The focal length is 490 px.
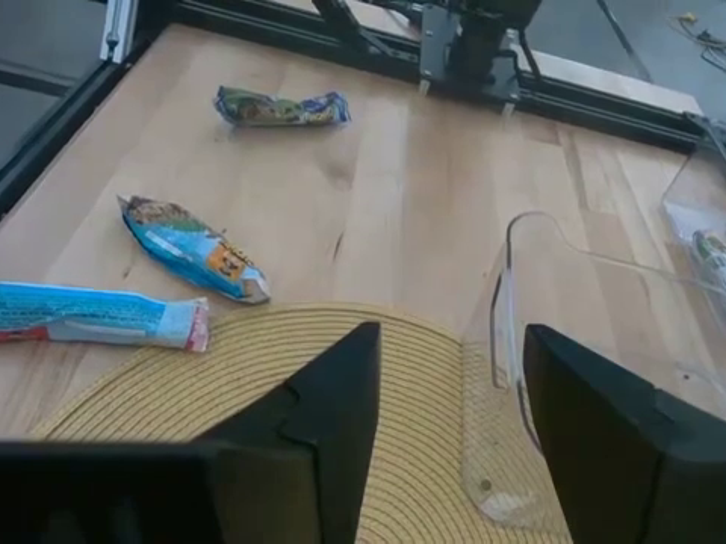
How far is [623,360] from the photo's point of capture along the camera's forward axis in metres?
0.376

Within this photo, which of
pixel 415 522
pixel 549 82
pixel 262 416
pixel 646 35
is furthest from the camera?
pixel 646 35

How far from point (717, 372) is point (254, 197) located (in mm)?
418

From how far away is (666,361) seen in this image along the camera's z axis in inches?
15.06

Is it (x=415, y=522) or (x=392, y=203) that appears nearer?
(x=415, y=522)

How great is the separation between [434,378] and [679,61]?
13.137 feet

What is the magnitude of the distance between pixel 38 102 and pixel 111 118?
4.875 feet

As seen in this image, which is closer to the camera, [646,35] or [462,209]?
[462,209]

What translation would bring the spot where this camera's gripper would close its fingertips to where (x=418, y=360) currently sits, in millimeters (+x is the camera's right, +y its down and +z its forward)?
(19, 44, 235)

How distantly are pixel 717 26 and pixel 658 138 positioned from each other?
4602mm

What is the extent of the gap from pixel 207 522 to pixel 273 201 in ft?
1.295

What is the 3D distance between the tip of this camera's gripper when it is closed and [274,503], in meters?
0.071

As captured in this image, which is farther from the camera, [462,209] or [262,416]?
[462,209]

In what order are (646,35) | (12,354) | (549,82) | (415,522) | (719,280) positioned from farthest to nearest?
(646,35) → (549,82) → (719,280) → (12,354) → (415,522)

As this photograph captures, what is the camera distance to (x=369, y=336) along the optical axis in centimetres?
9.7

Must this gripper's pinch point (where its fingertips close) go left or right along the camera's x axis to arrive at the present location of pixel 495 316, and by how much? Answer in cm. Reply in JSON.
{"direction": "right", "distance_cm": 5.7}

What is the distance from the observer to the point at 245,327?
336mm

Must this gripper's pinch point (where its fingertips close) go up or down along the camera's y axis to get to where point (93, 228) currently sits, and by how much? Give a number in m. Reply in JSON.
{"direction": "up", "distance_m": 0.049}

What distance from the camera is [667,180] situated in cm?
56.4

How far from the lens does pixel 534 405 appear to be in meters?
0.096

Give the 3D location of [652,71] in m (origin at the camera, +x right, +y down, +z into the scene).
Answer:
(1.926, -1.333, 3.052)

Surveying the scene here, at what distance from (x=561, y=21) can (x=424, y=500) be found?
3.817 metres

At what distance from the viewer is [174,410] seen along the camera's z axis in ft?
0.955

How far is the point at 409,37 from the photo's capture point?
0.622 m

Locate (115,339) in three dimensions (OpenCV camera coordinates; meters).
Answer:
(-0.147, 0.040, 0.306)

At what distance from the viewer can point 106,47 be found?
19.69 inches

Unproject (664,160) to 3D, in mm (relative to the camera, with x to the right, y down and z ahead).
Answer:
(389, -143, 592)
